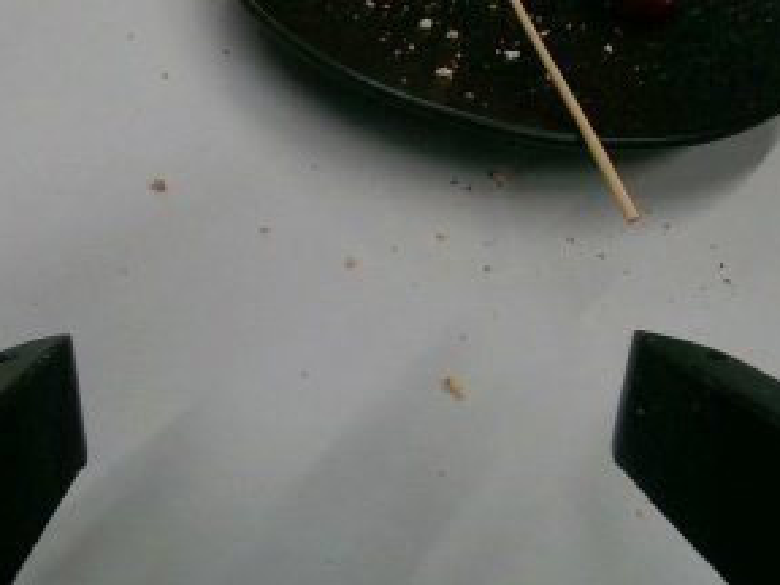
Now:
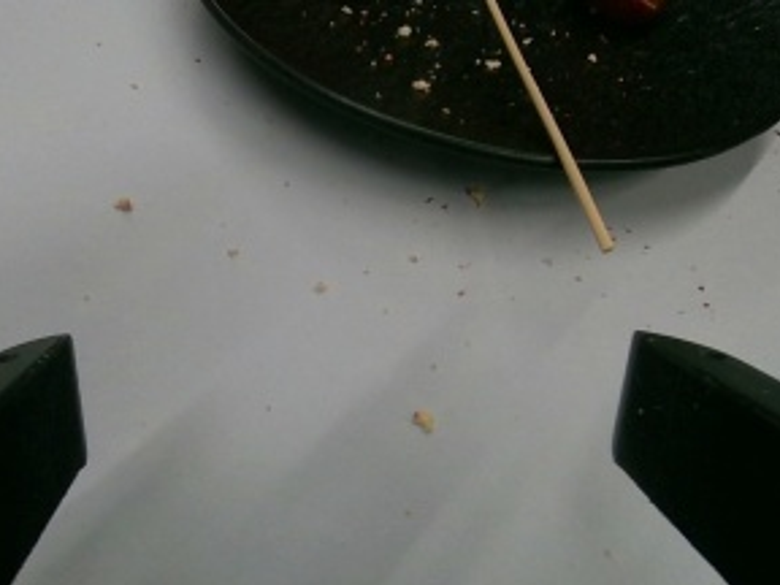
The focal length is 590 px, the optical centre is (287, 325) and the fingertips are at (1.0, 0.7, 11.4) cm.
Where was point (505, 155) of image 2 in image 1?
[527, 133]
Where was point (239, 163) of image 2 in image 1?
[268, 147]
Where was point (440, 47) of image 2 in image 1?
[460, 38]
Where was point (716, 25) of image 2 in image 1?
[728, 17]
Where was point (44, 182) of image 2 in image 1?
[80, 164]
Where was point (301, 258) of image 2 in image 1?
[331, 235]
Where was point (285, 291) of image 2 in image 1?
[316, 265]
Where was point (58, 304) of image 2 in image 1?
[95, 278]
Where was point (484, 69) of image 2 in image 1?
[504, 59]
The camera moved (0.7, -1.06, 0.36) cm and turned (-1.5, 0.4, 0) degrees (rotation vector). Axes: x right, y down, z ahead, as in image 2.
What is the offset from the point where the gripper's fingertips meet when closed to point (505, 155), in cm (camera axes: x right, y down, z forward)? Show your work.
Same point in image 1: (527, 133)
Lens distortion: small
With the camera's turn undone = (527, 133) rotated by (1.5, -0.4, 0) degrees = (524, 116)
Parallax in y = 116 - 155 = -39 px
Pixels from centre = 116 - 325 = -209 px
Depth = (focal length * move down - pixels from centre * move ahead) / parallax = (590 * (-1.06) - (-209) * 0.36) / (-39) = (-625.4 - (-75.24)) / (-39) = -550.16 / (-39) = 14.1 cm
Right of the camera = (x - centre x) * depth / focal length = (505 - 287) * 14.1 / 590 = 5.2 cm
Down from the camera = (y - centre y) * depth / focal length = (155 - 325) * 14.1 / 590 = -4.1 cm
From the fingertips = (right, down, depth) - fingertips = (5.2, -4.1, 14.1) - (1.0, 0.7, 11.4) = (4.2, -4.8, 2.7) cm
Between the fingers? no
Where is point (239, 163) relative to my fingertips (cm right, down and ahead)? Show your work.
Same point in image 1: (268, 147)
Lens distortion: small
With the camera's turn undone = (268, 147) rotated by (1.5, -0.4, 0) degrees = (264, 130)
Parallax in y = 130 - 163 = -33 px
Pixels from centre = 130 - 325 = -195 px
Depth = (focal length * move down - pixels from centre * move ahead) / parallax = (590 * (-1.06) - (-195) * 0.36) / (-33) = (-625.4 - (-70.2)) / (-33) = -555.2 / (-33) = 16.8 cm
Right of the camera = (x - centre x) * depth / focal length = (239 - 287) * 16.8 / 590 = -1.4 cm
Down from the camera = (y - centre y) * depth / focal length = (163 - 325) * 16.8 / 590 = -4.6 cm
From the fingertips = (right, down, depth) - fingertips = (-1.4, -4.6, 16.8) - (1.0, 0.7, 11.4) = (-2.4, -5.3, 5.4) cm
Between the fingers? no
